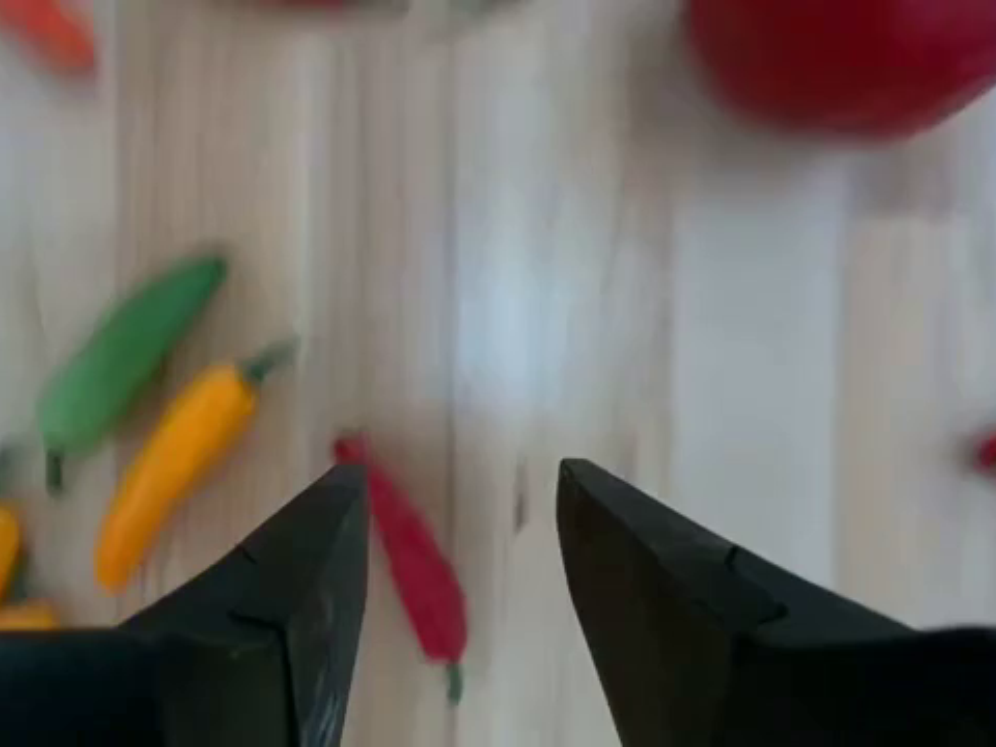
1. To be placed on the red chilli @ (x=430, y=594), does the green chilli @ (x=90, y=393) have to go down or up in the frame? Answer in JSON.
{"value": "down"}
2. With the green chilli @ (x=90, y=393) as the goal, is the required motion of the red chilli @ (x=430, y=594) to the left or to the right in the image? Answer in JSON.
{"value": "left"}
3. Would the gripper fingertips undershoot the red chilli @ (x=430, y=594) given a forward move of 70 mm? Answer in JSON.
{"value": false}
